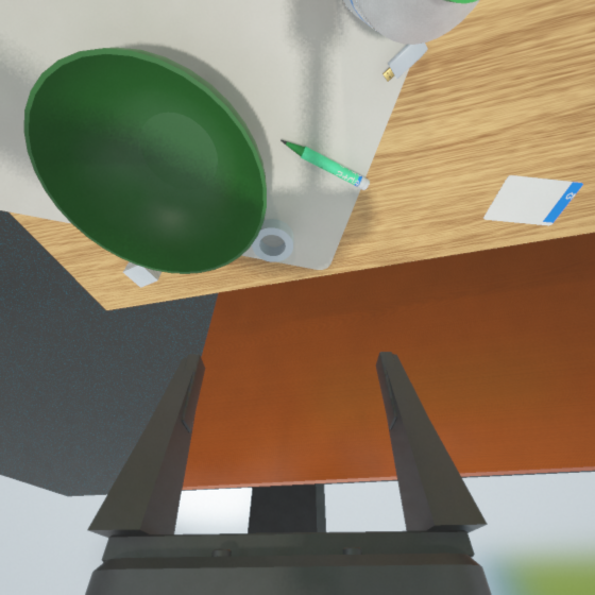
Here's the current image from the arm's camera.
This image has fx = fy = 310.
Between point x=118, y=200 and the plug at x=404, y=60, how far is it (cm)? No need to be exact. 30 cm
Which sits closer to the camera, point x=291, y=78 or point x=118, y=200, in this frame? point x=291, y=78
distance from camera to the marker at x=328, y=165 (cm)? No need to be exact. 32 cm
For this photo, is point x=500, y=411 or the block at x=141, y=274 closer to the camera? the block at x=141, y=274
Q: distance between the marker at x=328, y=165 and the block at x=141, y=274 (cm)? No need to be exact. 27 cm
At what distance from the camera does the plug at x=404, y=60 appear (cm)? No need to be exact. 26 cm
